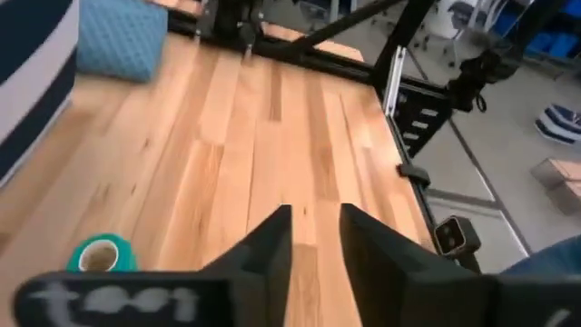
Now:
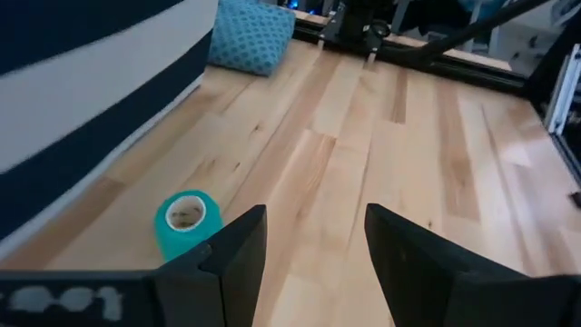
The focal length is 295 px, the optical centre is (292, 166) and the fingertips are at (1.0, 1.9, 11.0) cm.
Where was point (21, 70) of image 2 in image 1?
out of view
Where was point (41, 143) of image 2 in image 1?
out of view
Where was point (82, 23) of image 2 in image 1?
out of view
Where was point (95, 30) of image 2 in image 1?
out of view
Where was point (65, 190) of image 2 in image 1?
out of view
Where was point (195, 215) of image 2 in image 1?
[109, 259]
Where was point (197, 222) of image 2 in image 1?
[112, 266]
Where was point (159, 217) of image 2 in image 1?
[71, 267]
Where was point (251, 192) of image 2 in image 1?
[152, 214]
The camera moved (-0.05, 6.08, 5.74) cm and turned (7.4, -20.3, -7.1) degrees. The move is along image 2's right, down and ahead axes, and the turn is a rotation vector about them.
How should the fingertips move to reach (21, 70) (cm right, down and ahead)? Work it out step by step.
Same point in image 1: out of view, so can't triangulate
Depth ≈ 15.7 cm
Right of the camera ≈ -14.6 cm
Down from the camera ≈ -5.2 cm
From the fingertips = (right, down, depth) - fingertips = (-14.6, -5.2, 15.7) - (1.0, 1.9, 11.0) = (-15.6, -7.1, 4.7) cm
Between the fingers? no
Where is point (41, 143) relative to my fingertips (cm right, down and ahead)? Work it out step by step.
Same point in image 1: out of view, so can't triangulate
Depth ≈ 19.7 cm
Right of the camera ≈ -17.0 cm
Down from the camera ≈ -1.5 cm
From the fingertips = (right, down, depth) - fingertips = (-17.0, -1.5, 19.7) - (1.0, 1.9, 11.0) = (-18.0, -3.4, 8.7) cm
Between the fingers? no
